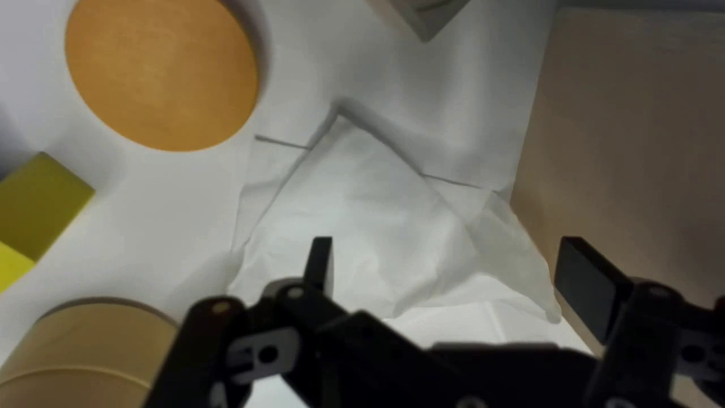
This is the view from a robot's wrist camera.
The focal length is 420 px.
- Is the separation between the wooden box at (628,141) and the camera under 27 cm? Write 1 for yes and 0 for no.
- 1
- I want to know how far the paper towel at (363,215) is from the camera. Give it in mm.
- Around 238 mm.
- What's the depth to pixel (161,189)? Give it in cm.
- Around 21.1 cm.
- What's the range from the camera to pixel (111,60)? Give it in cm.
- Around 16.1 cm.
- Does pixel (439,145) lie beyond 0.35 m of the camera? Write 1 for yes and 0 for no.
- 0
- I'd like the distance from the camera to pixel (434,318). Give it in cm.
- Around 29.0 cm.
